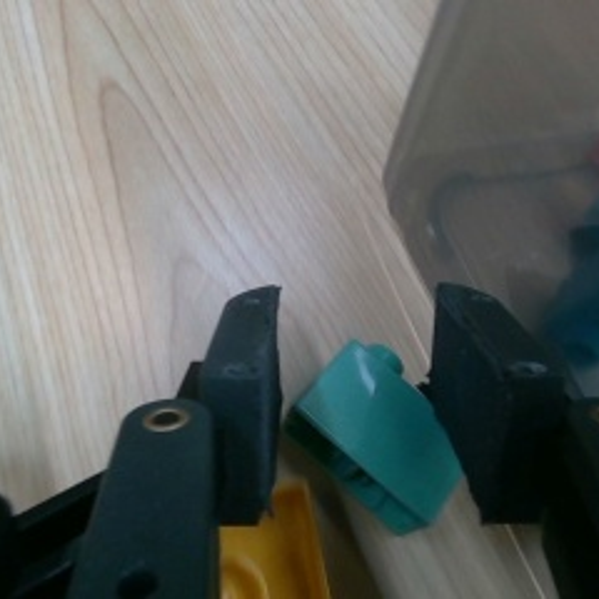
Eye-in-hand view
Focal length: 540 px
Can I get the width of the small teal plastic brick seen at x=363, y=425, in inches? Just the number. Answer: 0.8
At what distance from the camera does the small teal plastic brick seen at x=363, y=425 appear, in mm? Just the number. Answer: 88
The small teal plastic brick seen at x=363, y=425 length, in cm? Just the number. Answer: 2.8
